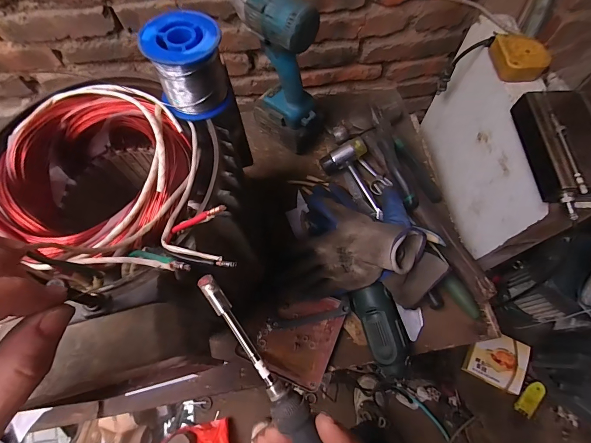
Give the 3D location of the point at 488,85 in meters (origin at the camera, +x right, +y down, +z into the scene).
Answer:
(0.304, -0.215, 0.533)

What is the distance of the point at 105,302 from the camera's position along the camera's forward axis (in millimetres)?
249

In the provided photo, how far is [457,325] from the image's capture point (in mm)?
455

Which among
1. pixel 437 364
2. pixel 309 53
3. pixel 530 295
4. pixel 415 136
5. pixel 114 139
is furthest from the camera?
pixel 437 364

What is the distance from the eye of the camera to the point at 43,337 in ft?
0.501

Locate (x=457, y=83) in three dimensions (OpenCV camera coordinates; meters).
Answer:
(0.303, -0.259, 0.631)

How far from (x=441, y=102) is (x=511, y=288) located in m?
0.763

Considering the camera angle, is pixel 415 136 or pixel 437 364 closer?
pixel 415 136

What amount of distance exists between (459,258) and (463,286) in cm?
3.9

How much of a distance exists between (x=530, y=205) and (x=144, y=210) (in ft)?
1.554

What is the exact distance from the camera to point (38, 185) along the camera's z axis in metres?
0.310

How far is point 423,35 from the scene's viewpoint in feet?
2.491

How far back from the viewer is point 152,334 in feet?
0.775

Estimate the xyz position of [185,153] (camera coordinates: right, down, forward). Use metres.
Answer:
(-0.095, -0.059, 0.291)

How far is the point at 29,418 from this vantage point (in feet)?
1.512

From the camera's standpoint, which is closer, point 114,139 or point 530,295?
point 114,139

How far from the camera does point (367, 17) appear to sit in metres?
0.702

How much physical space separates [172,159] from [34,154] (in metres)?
0.135

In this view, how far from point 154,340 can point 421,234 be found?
340 mm

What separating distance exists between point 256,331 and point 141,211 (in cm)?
28.4

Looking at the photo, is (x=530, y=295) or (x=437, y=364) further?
(x=437, y=364)

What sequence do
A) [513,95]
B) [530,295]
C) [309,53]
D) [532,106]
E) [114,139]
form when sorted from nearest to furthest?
[114,139] → [532,106] → [513,95] → [309,53] → [530,295]

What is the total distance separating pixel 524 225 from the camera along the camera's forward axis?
1.530 ft
